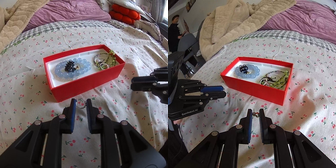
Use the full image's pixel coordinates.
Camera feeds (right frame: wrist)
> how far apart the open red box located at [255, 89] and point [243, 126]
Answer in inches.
Around 4.1 in
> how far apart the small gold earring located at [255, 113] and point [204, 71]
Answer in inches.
Around 17.0 in
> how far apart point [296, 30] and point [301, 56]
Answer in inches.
Around 12.5 in
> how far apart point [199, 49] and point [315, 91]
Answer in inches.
Around 56.3 in
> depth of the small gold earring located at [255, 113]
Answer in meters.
Around 0.115 m
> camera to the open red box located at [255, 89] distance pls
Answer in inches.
Around 6.8 in
